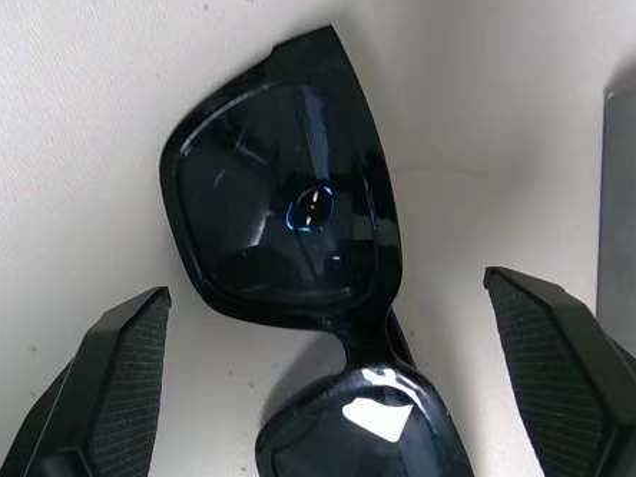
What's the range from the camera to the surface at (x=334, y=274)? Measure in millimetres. The depth is 138 mm.
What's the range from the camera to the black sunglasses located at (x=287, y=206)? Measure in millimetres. The depth is 138 mm.
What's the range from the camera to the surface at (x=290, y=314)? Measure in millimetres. The depth is 143 mm.
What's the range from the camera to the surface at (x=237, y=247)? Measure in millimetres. The depth is 141 mm.
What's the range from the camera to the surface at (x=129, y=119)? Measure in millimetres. The depth is 142 mm.
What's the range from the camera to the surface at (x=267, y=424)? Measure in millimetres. The depth is 146 mm.
